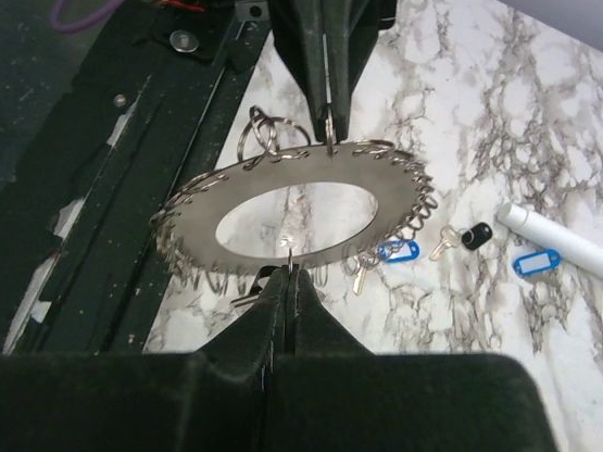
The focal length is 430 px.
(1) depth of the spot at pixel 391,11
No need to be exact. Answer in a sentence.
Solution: I'd estimate 203 mm.
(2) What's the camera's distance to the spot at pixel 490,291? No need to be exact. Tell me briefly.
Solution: Close to 457 mm.
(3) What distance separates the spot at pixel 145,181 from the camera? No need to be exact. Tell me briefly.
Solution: Depth: 395 mm.
